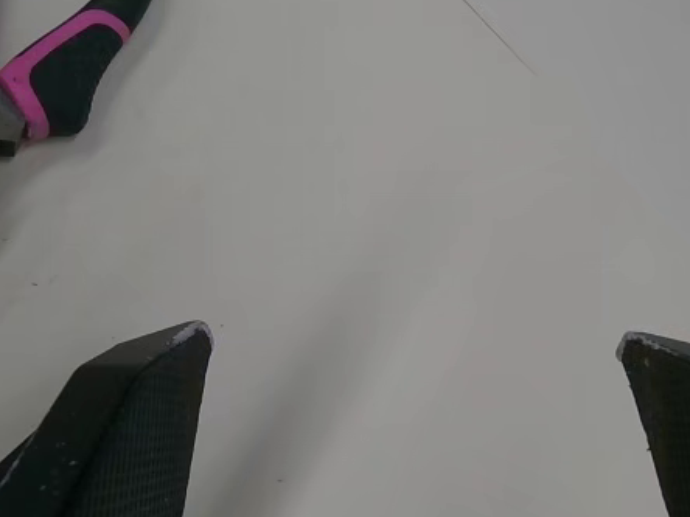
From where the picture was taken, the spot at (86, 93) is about 17.0 cm away.
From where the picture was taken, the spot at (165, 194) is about 17.4 cm away.
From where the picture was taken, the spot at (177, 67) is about 18.9 cm away.
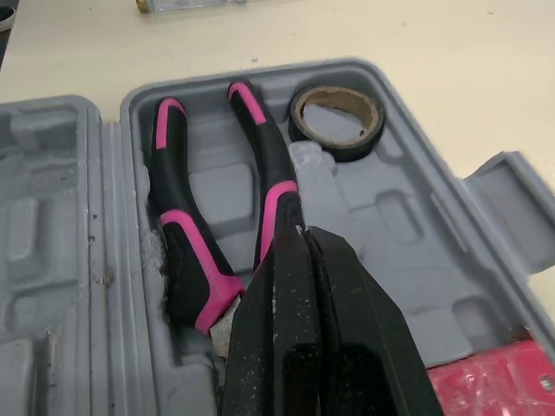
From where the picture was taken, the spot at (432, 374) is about 9.4 cm away.
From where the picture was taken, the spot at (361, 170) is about 14.3 cm away.
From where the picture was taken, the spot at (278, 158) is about 12.9 cm away.
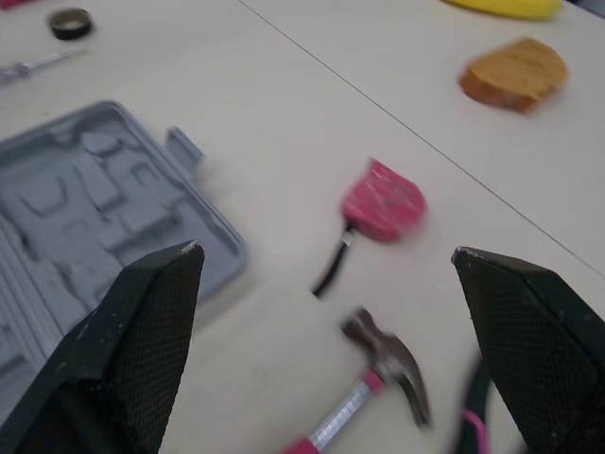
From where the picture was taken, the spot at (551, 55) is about 38.6 cm away.
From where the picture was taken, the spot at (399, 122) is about 34.2 cm away.
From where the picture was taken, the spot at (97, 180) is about 26.7 cm away.
